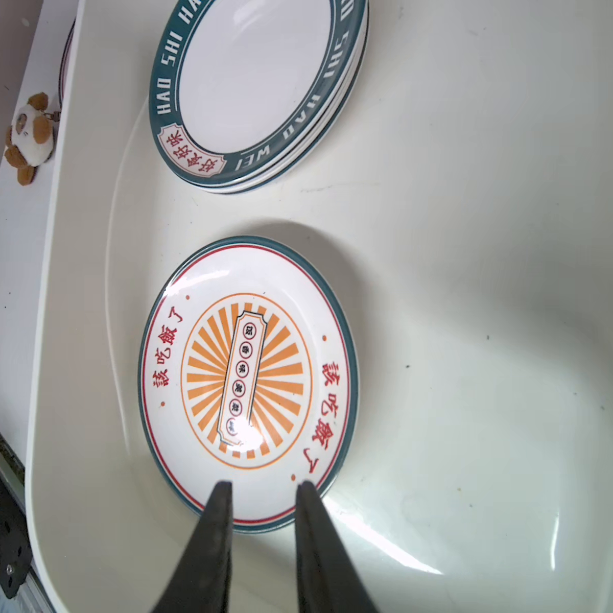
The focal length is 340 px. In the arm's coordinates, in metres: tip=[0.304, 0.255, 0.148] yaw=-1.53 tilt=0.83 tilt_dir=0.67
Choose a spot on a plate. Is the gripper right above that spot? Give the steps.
Plate: at (249, 381)
Spot straight below the gripper: (377, 427)
Offset right in the picture: about -0.083 m
Offset up in the picture: about 0.024 m
Picture right, in the arm's axes = (cos(yaw), sin(yaw)) = (cos(-1.53), sin(-1.53)) = (0.041, -0.999)
Picture up, in the arm's axes = (-sin(yaw), cos(yaw)) = (0.999, 0.041)
Move = offset right * picture right + offset up * picture up = -0.083 * (0.041, -0.999) + 0.024 * (0.999, 0.041) = (0.021, 0.084) m
Goal = tip + move = (0.304, 0.255) + (0.021, 0.084) = (0.325, 0.339) m
Length of the move = sqrt(0.021^2 + 0.084^2) = 0.087 m
Lined up (within 0.02 m)? 0.087 >= 0.02, so no
